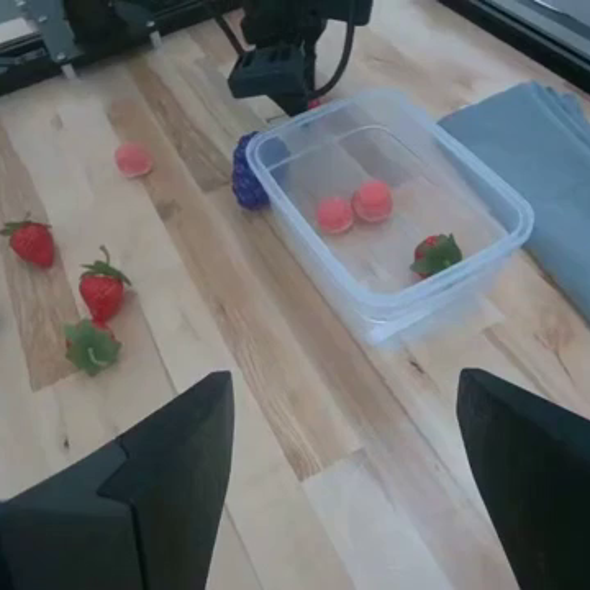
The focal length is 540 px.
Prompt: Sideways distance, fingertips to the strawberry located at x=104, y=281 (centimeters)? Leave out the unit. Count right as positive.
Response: -15.2

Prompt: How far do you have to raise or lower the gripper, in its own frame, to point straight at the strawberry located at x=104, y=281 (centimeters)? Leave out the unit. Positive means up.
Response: -6.8

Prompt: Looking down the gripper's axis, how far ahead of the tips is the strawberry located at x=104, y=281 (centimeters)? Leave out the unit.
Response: 27.0

